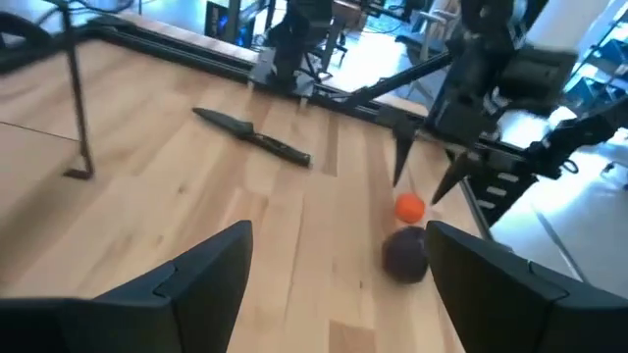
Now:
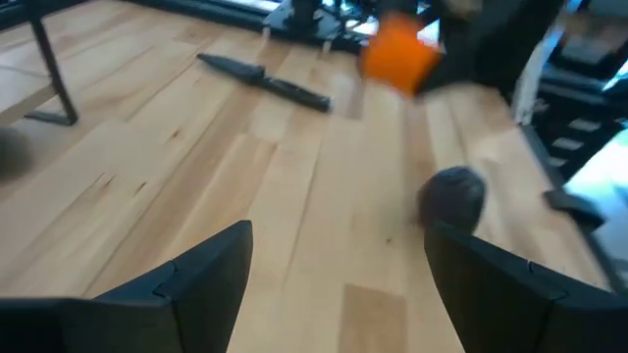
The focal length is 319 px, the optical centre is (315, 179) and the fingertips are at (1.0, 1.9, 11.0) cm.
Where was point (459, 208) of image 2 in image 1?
[412, 262]
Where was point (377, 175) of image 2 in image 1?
[350, 227]
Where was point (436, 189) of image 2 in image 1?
[395, 244]
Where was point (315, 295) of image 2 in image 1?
[307, 330]
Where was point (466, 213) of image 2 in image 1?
[417, 266]
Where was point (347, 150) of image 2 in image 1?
[326, 204]
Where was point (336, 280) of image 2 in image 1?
[322, 317]
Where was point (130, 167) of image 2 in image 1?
[146, 220]
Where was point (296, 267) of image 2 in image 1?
[291, 309]
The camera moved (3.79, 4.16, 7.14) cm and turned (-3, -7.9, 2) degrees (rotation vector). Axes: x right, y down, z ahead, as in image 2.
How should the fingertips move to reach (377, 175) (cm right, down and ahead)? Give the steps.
In image 1: (350, 227)
Lens distortion: small
With the camera's turn undone = (350, 227) rotated by (3, 7.9, -2) degrees = (397, 209)
Shift in y = 209 - 175 = 34 px
Pixels from centre = 209 - 179 = 30 px
Depth = (focal length * move down - pixels from centre * move ahead) / shift = (319 * 4.16 - 30 * 7.14) / 34 = (1327.04 - 214.2) / 34 = 1112.84 / 34 = 32.7 cm
Right of the camera = (x - centre x) * depth / focal length = (377 - 315) * 32.7 / 319 = 6.4 cm
Down from the camera = (y - centre y) * depth / focal length = (175 - 179) * 32.7 / 319 = -0.4 cm
From the fingertips = (right, down, depth) - fingertips = (6.4, -0.4, 32.7) - (1.0, 1.9, 11.0) = (5.4, -2.3, 21.7) cm
Is that point where the fingertips would close? no
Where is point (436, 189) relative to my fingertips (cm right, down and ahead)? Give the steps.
In image 1: (395, 244)
Lens distortion: small
With the camera's turn undone = (395, 244) rotated by (3, 7.9, -2) degrees = (445, 226)
Shift in y = 226 - 189 = 37 px
Pixels from centre = 226 - 179 = 47 px
Depth = (focal length * move down - pixels from centre * move ahead) / shift = (319 * 4.16 - 47 * 7.14) / 37 = (1327.04 - 335.58) / 37 = 991.46 / 37 = 26.8 cm
Right of the camera = (x - centre x) * depth / focal length = (436 - 315) * 26.8 / 319 = 10.2 cm
Down from the camera = (y - centre y) * depth / focal length = (189 - 179) * 26.8 / 319 = 0.8 cm
From the fingertips = (right, down, depth) - fingertips = (10.2, 0.8, 26.8) - (1.0, 1.9, 11.0) = (9.2, -1.1, 15.8) cm
Is that point where the fingertips would close? no
